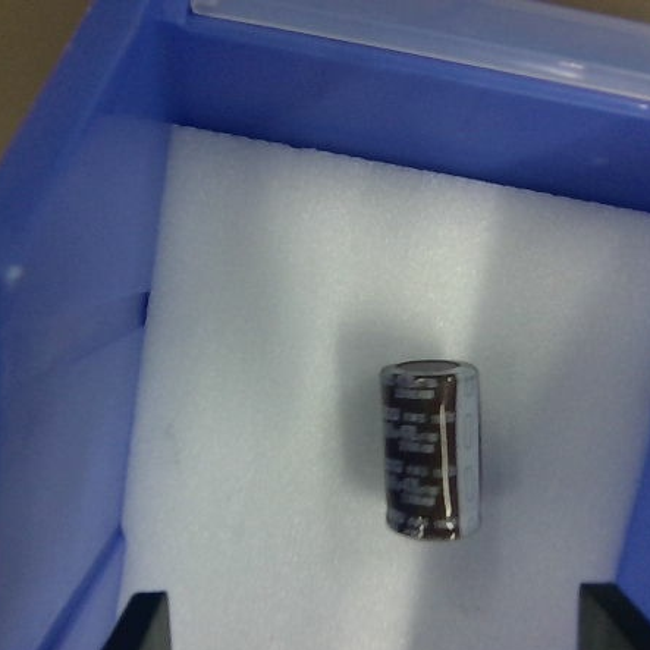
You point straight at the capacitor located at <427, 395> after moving 0.022 m right and 0.040 m up.
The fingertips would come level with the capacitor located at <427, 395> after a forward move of 0.058 m.
